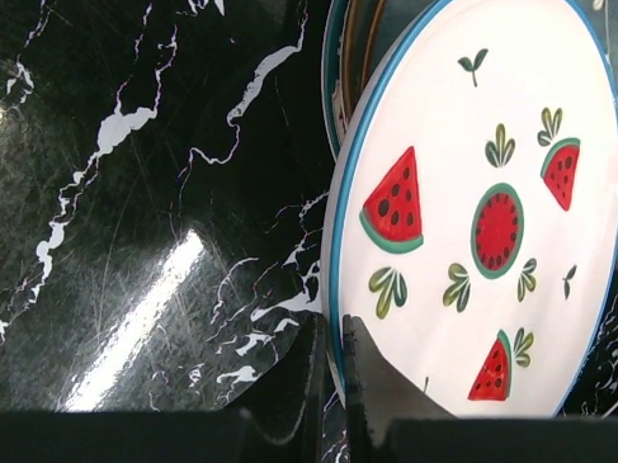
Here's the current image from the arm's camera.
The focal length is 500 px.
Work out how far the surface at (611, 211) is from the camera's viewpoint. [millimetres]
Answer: 256 mm
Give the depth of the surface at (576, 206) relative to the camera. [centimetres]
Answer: 24.5 cm
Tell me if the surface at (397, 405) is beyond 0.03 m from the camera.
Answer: yes
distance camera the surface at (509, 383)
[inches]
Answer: 9.2 in
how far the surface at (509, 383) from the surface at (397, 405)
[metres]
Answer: 0.183 m
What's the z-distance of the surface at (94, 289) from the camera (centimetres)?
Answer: 22.8 cm
